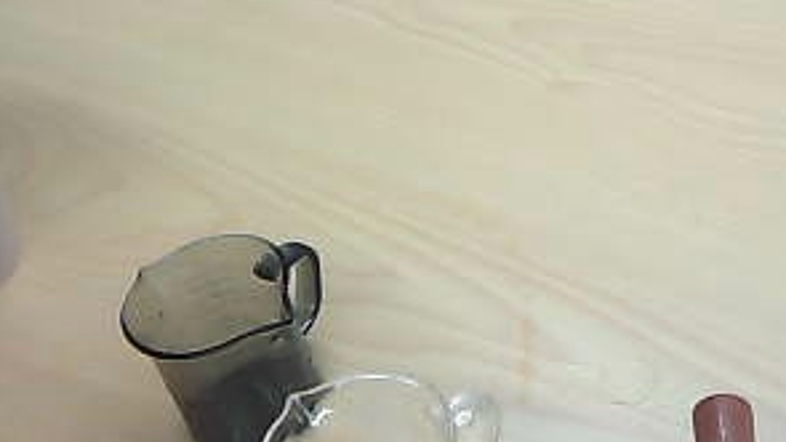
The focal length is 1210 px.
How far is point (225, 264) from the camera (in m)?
0.448
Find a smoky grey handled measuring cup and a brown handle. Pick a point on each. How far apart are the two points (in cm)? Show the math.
Smoky grey handled measuring cup: at (222, 312), depth ≈ 44.0 cm
Brown handle: at (726, 440), depth ≈ 36.0 cm
Offset in the image plane ≈ 17.1 cm
Depth offset = 44.0 − 36.0 = 8.0 cm
Straight-line distance = √(offset in the image plane² + depth offset²) = √(17.1² + 8.0²) = 18.9 cm
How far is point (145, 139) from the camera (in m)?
0.608
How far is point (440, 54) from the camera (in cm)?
62.8
